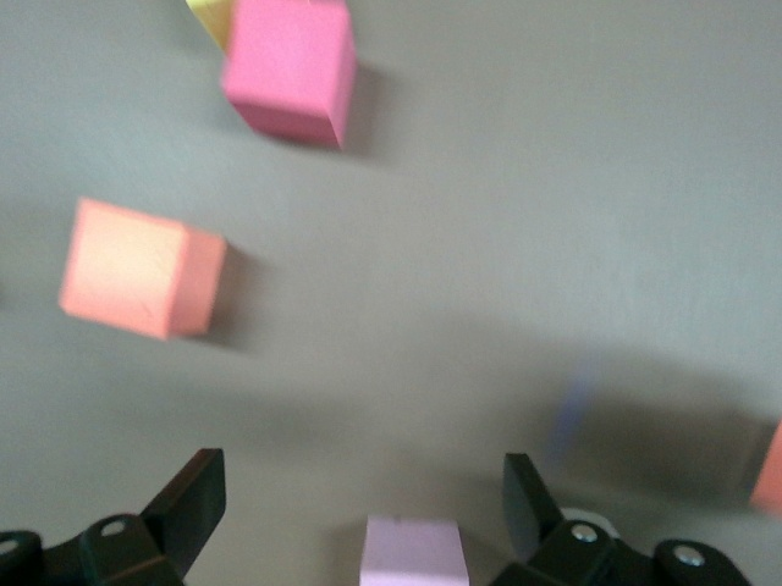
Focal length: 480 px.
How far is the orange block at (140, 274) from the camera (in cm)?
26.1
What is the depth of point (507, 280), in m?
0.311
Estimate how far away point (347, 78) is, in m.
0.288
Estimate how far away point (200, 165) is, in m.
0.312
